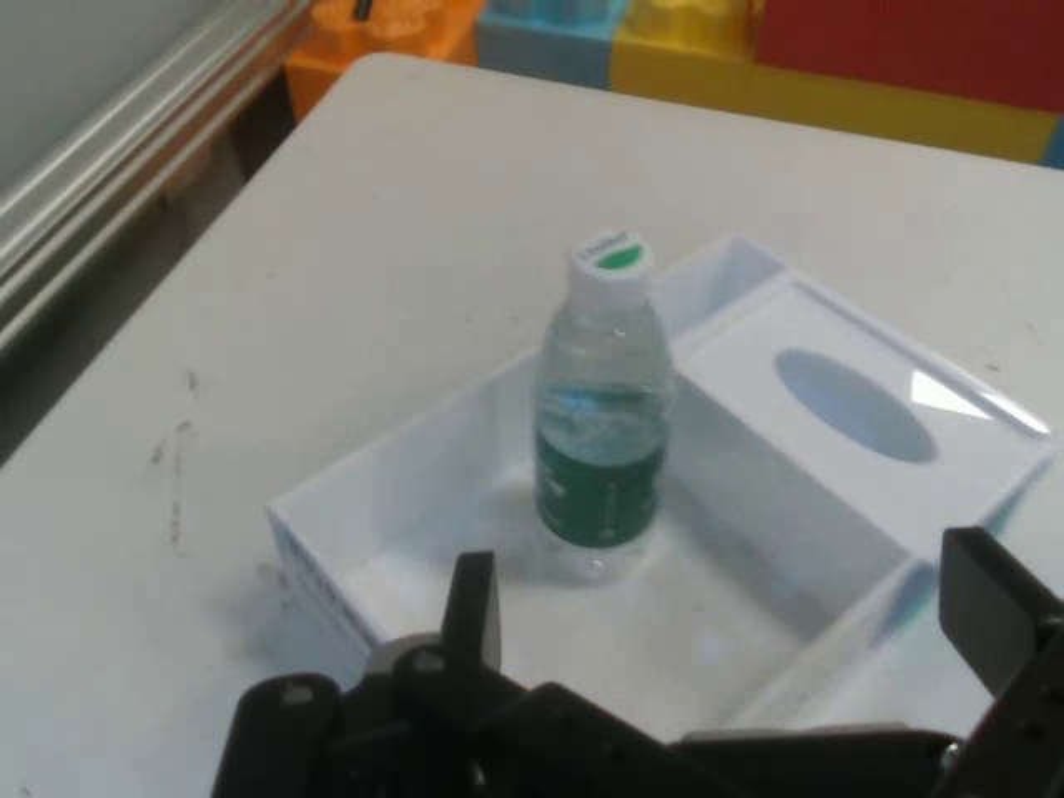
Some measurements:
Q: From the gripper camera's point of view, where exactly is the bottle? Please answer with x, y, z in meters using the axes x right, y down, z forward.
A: 0.028, -0.006, 0.402
